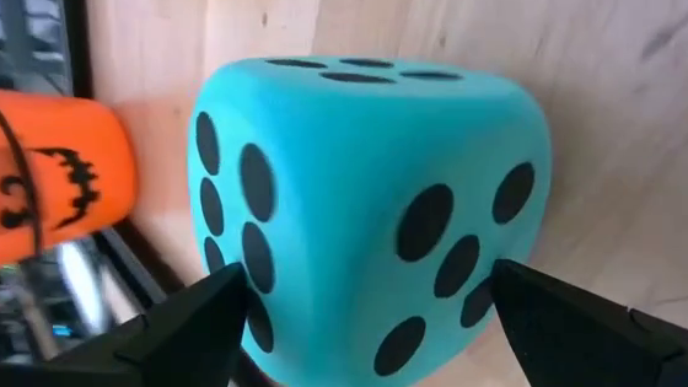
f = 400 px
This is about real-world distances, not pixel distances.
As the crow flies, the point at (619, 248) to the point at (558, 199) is 2.0 cm.
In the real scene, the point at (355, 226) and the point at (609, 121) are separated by 7.8 cm, point to point.
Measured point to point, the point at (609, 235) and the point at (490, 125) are 5.4 cm apart.
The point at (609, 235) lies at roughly 10.9 cm from the camera.
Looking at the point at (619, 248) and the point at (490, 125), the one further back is the point at (619, 248).
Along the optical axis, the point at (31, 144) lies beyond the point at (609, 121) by 18.0 cm.
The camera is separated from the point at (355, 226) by 7.2 cm.
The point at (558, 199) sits 11.6 cm from the camera.
